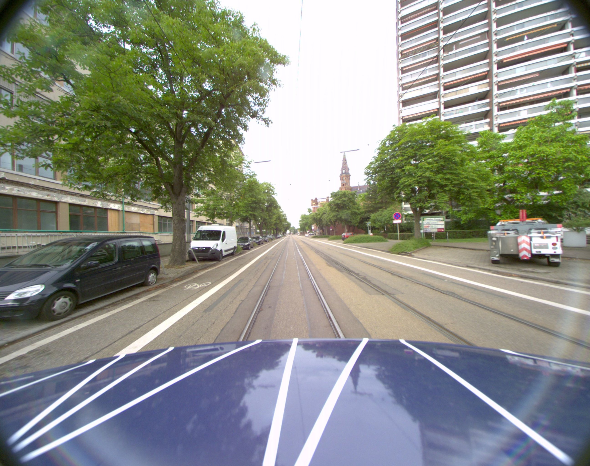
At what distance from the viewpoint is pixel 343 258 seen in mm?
13024

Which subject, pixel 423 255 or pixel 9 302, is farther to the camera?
pixel 423 255

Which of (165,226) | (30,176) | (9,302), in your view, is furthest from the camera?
(165,226)

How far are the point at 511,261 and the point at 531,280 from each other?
167 inches

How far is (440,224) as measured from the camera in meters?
25.5

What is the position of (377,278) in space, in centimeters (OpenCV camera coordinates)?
(291, 154, 739)

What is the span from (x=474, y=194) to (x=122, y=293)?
65.2 ft

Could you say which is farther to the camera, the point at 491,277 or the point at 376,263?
the point at 376,263

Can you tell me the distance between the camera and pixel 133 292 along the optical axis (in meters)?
6.93

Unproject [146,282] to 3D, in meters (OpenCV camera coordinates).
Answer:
(-5.09, 1.59, 7.07)

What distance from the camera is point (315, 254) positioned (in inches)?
625

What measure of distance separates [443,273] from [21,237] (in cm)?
2559

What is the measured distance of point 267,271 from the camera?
951 cm

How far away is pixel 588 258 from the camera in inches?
370

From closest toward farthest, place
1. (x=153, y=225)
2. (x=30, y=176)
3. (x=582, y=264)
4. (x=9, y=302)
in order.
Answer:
(x=9, y=302) < (x=582, y=264) < (x=30, y=176) < (x=153, y=225)

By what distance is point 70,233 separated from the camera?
17587mm

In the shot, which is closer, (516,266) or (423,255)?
(516,266)

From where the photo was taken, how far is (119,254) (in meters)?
6.11

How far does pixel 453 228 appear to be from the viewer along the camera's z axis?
28291 millimetres

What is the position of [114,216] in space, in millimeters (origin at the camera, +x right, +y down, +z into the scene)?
(-19488, -2031, 22221)

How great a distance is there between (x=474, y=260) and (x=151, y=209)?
33831 millimetres

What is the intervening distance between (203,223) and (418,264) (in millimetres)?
45225

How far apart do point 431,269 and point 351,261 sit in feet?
12.7
